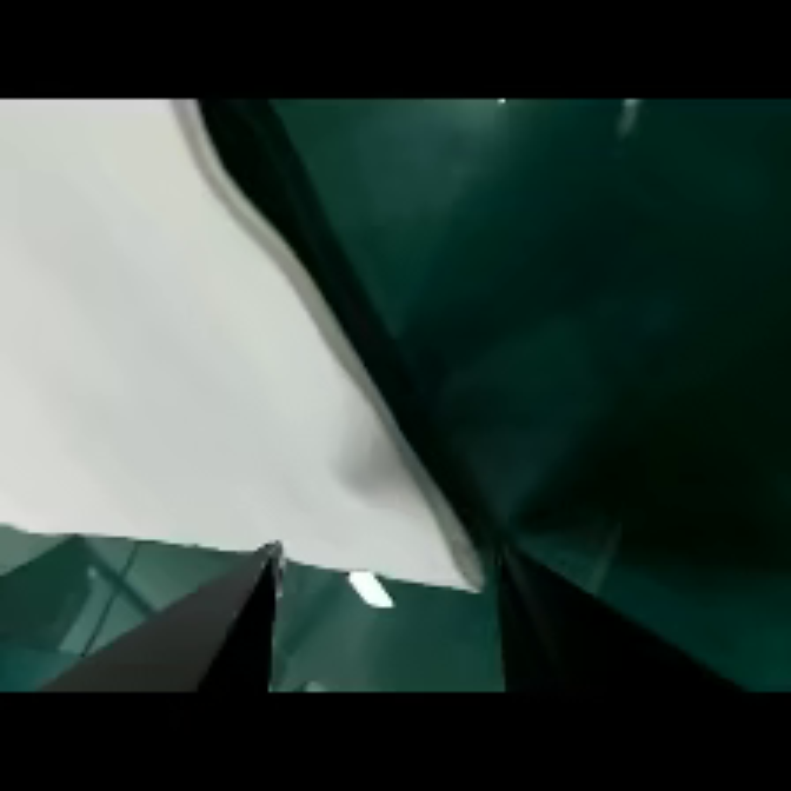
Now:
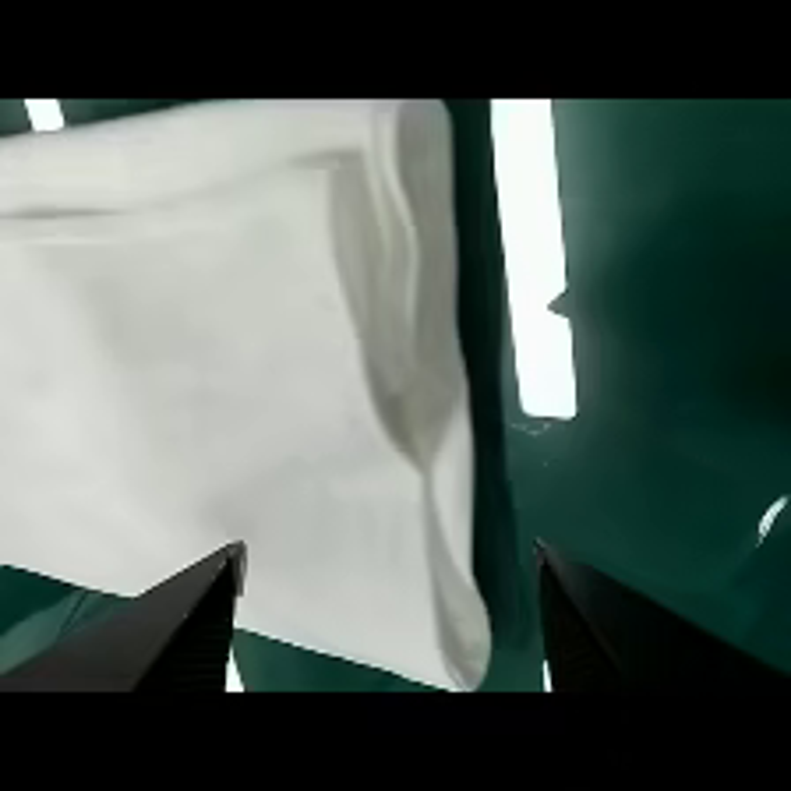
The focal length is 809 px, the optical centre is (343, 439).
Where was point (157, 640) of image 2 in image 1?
on the gripper
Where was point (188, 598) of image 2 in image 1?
on the gripper
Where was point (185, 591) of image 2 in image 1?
on the gripper
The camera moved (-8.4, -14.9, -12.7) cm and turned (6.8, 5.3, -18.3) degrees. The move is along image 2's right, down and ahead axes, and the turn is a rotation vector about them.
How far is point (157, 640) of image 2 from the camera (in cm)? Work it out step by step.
Same point in image 1: it moves with the camera, so can't triangulate
Depth ≈ 12.3 cm
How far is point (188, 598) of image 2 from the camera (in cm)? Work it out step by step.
Same point in image 1: it moves with the camera, so can't triangulate
Depth ≈ 13.7 cm
